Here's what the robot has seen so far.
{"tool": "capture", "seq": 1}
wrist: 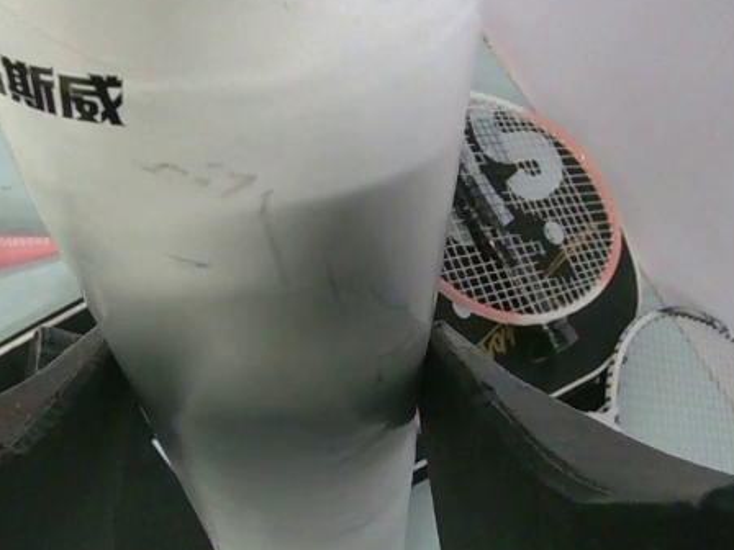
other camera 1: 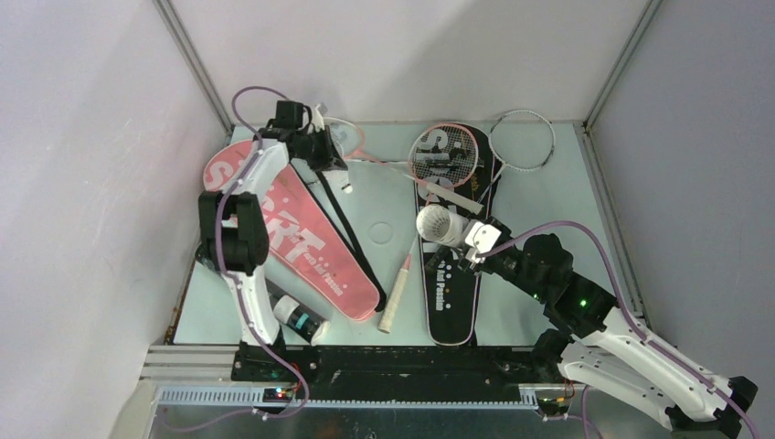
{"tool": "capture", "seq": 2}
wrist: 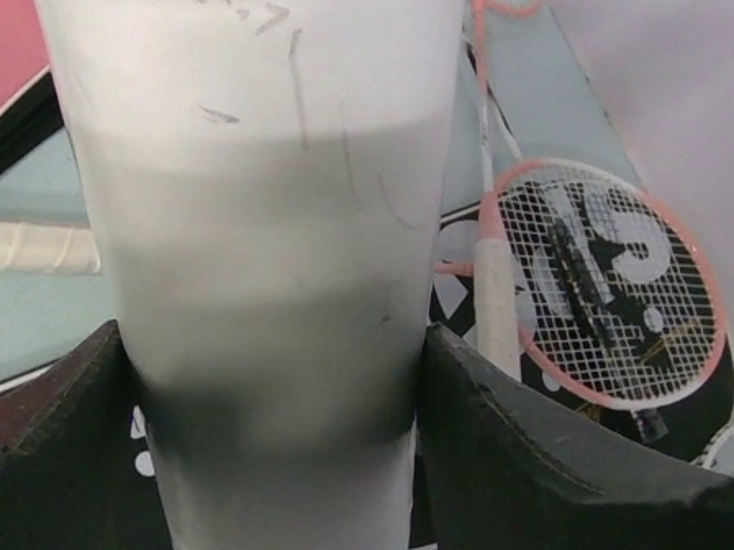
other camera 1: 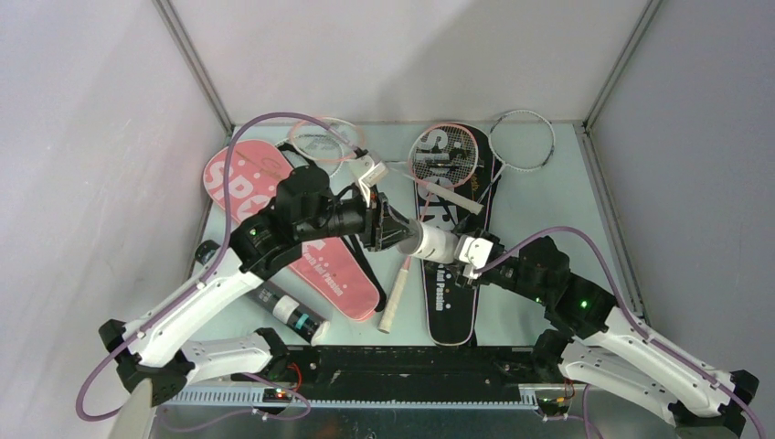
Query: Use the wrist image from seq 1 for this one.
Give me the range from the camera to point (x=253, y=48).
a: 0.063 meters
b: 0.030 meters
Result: a
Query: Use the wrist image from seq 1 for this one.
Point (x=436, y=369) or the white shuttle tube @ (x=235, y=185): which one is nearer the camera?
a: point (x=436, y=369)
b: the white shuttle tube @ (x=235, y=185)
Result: b
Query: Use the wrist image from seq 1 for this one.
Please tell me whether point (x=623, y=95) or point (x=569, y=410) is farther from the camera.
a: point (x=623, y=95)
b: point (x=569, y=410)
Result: a
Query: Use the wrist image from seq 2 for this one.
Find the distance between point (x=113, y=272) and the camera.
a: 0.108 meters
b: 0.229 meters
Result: a
